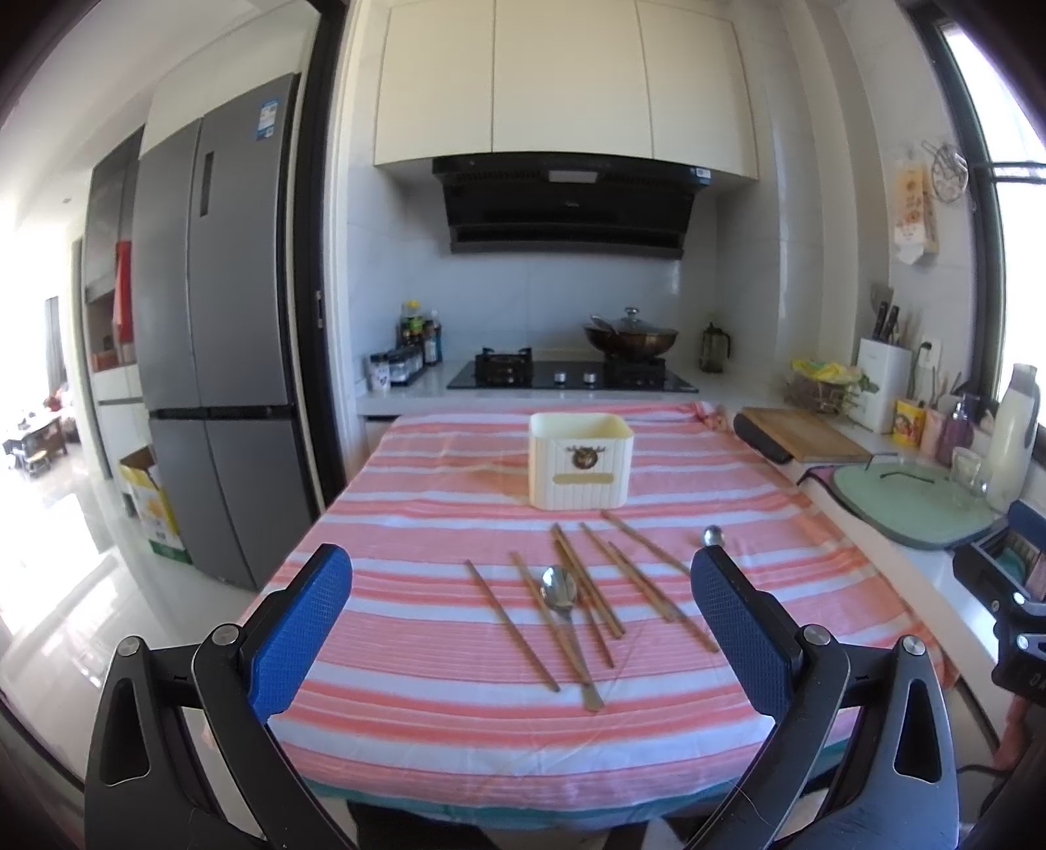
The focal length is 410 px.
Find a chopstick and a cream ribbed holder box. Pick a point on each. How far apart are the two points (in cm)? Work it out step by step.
Chopstick: at (517, 635), depth: about 39.4 cm
Cream ribbed holder box: at (579, 452), depth: about 60.7 cm
Difference across the image: about 20.9 cm
Depth difference = 60.7 - 39.4 = 21.3 cm
Total distance = sqrt(difference across the image^2 + depth difference^2) = sqrt(20.9^2 + 21.3^2) = 29.8 cm
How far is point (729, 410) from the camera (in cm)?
97.7
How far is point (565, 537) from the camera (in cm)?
56.9
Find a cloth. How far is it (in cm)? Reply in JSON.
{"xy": [419, 709], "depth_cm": 29.7}
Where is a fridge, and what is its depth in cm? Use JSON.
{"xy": [208, 263], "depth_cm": 89.5}
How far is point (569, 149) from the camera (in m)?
1.002
